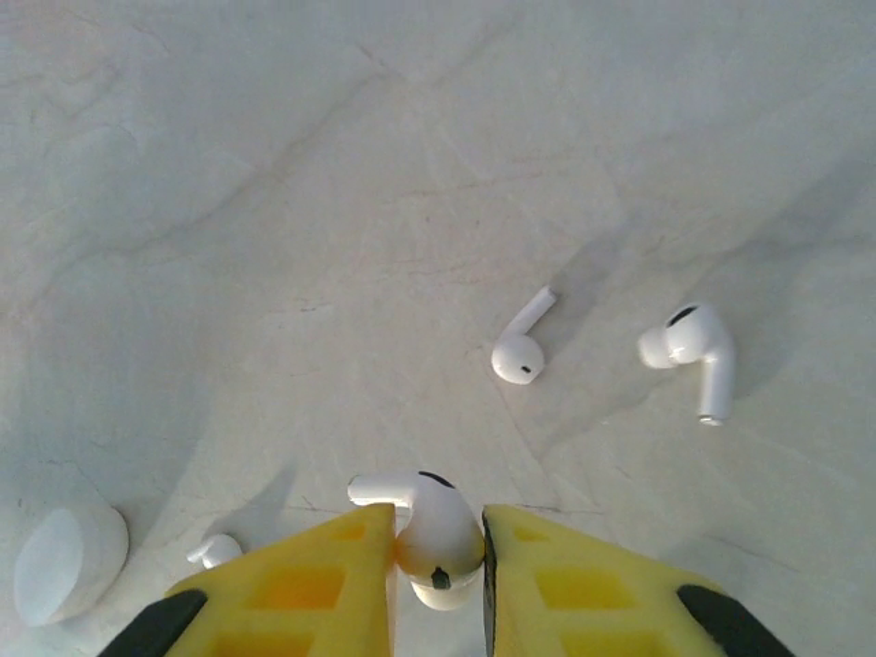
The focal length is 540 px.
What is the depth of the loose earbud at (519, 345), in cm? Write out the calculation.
Actual size ≈ 2.7 cm
Endpoints: (513, 383), (528, 301)
Size in the image = √((528 − 513)² + (383 − 301)²) = 83 px
Distance = focal length × actual size ÷ size in the image = 540 × 2.7 ÷ 83 = 17.6 cm
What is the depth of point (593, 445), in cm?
16.3
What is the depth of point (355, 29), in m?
0.240
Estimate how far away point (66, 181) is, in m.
0.340
